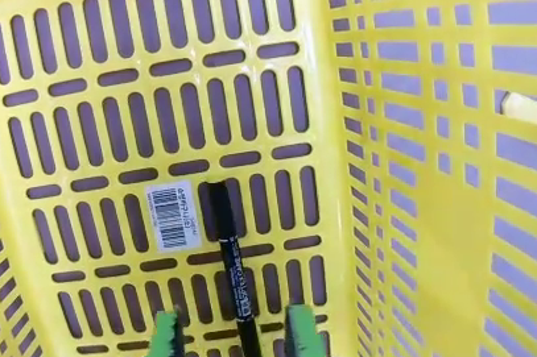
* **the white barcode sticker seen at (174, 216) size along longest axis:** 3.8 cm
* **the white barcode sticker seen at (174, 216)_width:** 2.5 cm
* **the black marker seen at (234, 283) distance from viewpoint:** 26.0 cm
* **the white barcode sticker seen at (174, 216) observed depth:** 25.9 cm
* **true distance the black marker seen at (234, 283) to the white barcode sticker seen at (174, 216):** 4.9 cm
